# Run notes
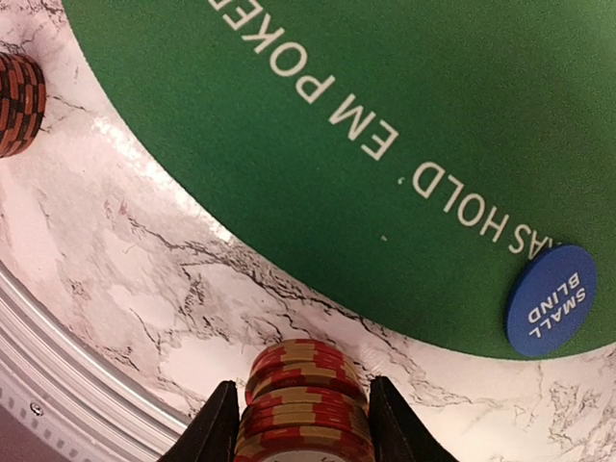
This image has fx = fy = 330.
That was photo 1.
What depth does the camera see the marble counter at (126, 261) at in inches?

4.1

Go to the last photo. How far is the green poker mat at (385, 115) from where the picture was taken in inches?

3.5

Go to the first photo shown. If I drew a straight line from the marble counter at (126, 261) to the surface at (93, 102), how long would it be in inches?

2.2

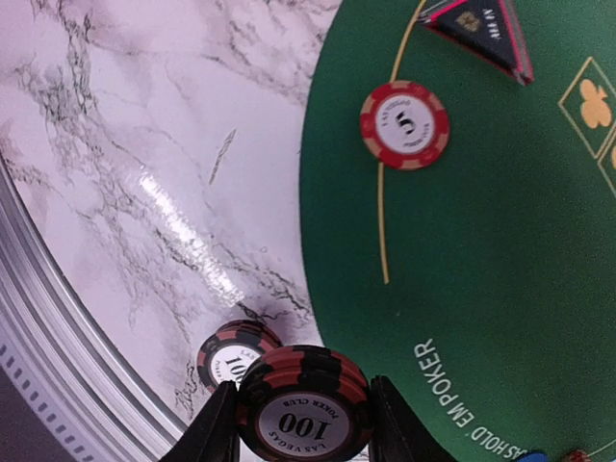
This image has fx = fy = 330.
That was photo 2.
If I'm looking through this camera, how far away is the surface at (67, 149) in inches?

6.2

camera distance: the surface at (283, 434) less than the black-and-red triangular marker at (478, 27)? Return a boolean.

true

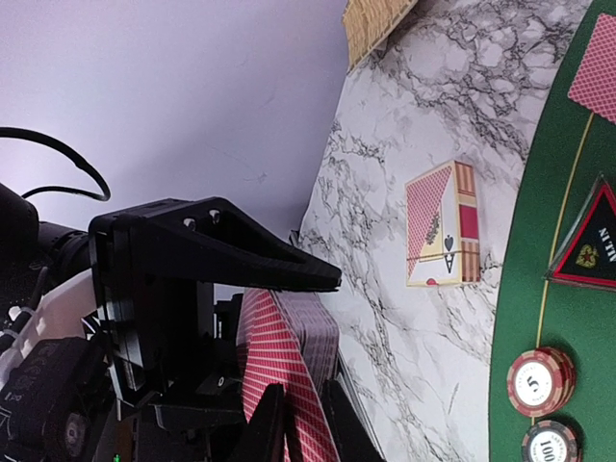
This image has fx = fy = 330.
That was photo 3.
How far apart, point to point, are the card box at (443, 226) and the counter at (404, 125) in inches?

5.5

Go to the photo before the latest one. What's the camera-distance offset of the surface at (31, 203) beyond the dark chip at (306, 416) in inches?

3.2

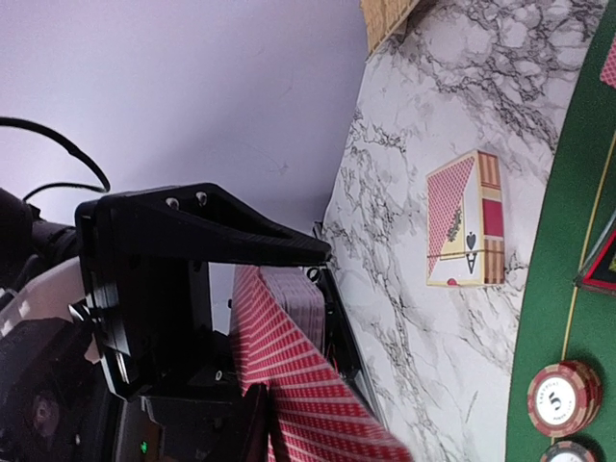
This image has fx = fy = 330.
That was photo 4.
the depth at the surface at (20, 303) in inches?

3.5

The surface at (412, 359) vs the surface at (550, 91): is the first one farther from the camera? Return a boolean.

true

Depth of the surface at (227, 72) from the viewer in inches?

18.2

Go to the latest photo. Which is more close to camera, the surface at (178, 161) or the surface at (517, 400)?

surface at (517, 400)

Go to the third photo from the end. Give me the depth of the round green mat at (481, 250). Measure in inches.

5.9

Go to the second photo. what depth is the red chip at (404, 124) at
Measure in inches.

5.3

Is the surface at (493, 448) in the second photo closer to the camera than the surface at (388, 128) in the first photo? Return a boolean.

false

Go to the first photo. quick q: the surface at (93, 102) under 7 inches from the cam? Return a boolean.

true

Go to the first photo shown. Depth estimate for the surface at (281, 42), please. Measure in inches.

3.3

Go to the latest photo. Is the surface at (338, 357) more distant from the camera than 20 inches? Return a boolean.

false

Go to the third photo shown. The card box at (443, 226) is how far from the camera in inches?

9.1

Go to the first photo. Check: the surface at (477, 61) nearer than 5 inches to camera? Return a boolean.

true

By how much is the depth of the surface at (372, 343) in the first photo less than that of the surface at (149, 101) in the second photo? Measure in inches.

1.6

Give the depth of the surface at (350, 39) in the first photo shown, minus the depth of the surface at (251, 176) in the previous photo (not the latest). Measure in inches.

-19.6

